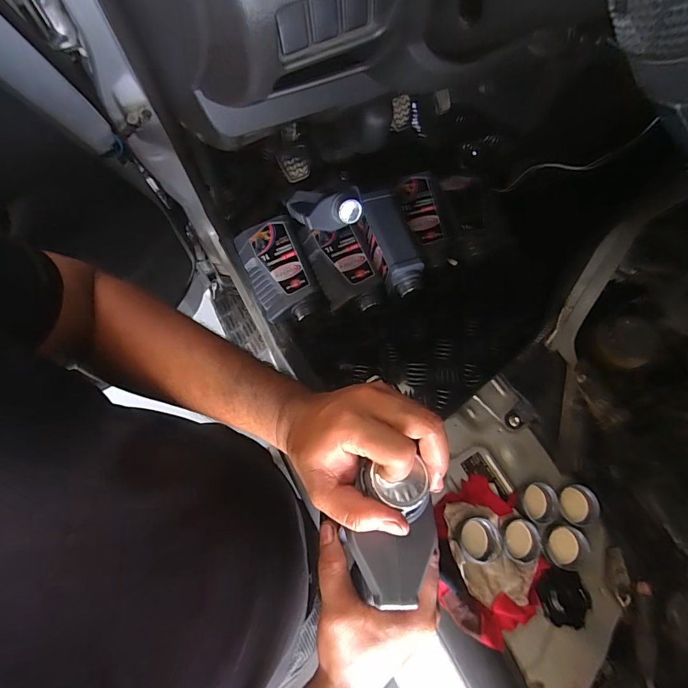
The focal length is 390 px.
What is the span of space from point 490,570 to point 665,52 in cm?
51.4

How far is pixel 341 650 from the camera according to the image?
0.884ft

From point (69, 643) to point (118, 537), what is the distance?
4.6cm

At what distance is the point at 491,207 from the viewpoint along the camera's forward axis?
2.693ft

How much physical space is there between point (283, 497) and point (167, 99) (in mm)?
523

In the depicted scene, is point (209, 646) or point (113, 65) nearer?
point (209, 646)

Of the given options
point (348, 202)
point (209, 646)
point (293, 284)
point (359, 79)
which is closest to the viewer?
point (209, 646)

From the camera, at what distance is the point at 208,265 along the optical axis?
1.010 meters

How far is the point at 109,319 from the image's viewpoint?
32.4cm

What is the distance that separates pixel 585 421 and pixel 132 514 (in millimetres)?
574

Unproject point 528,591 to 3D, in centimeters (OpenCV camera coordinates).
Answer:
(23.0, 30.9, 48.1)

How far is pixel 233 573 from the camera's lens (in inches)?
10.73

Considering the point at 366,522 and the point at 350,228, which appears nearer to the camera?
the point at 366,522

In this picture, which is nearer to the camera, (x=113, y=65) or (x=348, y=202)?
(x=113, y=65)

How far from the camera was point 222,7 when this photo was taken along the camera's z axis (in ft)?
0.800

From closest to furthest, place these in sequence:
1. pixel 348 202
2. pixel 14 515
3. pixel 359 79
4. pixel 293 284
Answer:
1. pixel 14 515
2. pixel 359 79
3. pixel 348 202
4. pixel 293 284

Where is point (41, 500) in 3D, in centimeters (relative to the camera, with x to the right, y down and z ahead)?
(-13.5, 7.0, 17.2)

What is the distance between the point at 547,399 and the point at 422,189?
508 mm

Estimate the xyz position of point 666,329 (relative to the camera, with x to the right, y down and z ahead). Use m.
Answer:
(0.551, -0.025, 0.658)

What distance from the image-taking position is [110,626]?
0.599ft

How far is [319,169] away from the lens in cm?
86.9

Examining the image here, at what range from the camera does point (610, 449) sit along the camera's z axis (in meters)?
0.536

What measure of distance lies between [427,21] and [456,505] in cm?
52.6
